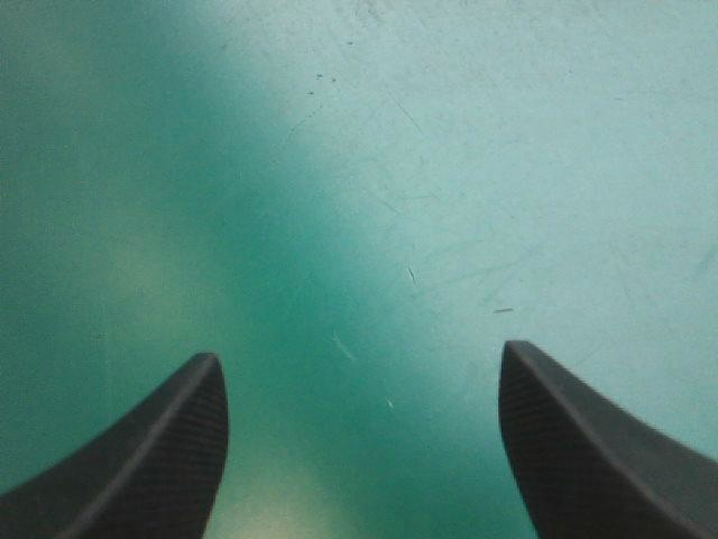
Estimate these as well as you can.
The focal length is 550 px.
| sensor-to-point (457, 394) distance | 28cm |
| point (540, 191) depth | 31cm |
| point (442, 85) camera depth | 34cm |
| point (147, 49) z distance from camera | 41cm |
